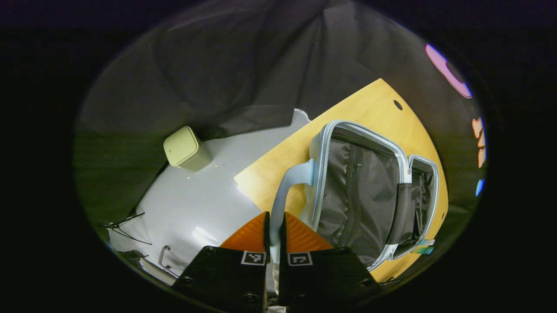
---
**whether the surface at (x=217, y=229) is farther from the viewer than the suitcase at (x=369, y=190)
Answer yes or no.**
Yes.

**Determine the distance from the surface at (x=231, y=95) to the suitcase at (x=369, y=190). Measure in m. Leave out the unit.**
0.739

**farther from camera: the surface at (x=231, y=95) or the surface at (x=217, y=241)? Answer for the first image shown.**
surface at (x=217, y=241)

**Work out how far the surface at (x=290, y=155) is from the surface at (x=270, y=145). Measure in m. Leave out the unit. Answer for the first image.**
0.818

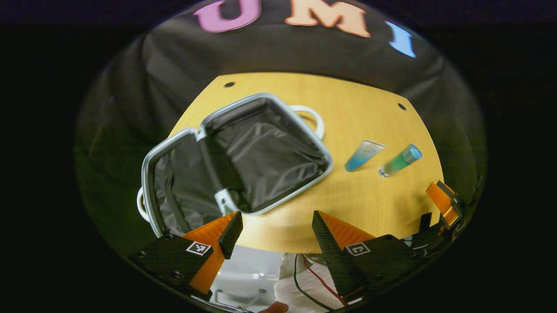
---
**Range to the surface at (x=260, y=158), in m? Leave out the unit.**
0.351

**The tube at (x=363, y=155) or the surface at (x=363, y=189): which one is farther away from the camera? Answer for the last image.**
surface at (x=363, y=189)

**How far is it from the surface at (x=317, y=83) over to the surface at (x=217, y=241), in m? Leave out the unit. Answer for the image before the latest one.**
1.471

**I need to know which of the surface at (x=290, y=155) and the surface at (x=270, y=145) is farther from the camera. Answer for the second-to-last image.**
surface at (x=270, y=145)

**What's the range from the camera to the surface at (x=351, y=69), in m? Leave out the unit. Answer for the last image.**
0.449

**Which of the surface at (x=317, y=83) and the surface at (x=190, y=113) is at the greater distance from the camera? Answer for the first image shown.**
surface at (x=317, y=83)

